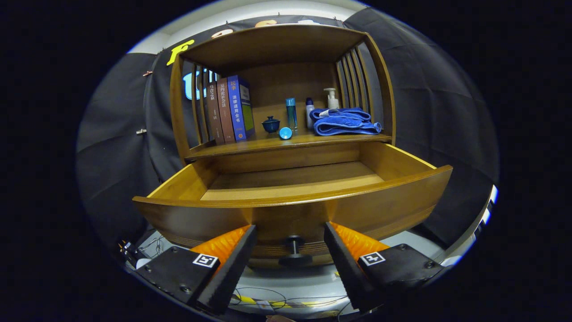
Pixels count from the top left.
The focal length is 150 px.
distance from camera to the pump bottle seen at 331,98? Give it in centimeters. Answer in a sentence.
The pump bottle seen at 331,98 sits 48.8cm from the camera.

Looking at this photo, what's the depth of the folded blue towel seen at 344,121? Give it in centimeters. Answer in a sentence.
The folded blue towel seen at 344,121 has a depth from the camera of 32.6cm.

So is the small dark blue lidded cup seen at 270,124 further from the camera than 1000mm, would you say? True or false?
False.

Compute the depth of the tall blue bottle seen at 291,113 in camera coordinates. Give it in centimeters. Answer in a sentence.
Seen from the camera, the tall blue bottle seen at 291,113 lies at a depth of 50.9cm.

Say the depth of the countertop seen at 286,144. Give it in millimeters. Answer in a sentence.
The depth of the countertop seen at 286,144 is 305mm.

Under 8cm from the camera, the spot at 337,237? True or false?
False.

